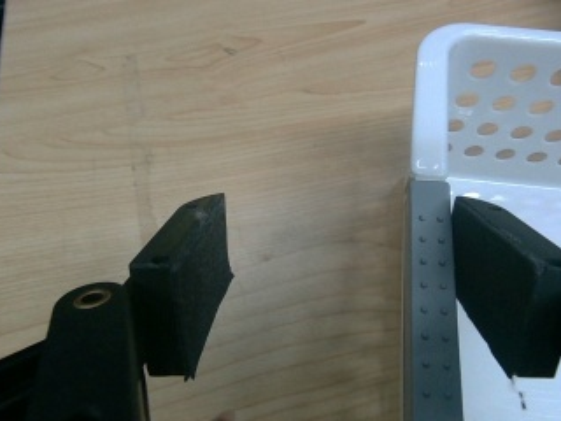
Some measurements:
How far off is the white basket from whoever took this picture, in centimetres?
16.4 cm
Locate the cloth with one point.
no cloth visible
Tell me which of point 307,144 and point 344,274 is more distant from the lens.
point 307,144
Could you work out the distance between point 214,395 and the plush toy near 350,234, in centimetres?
not visible
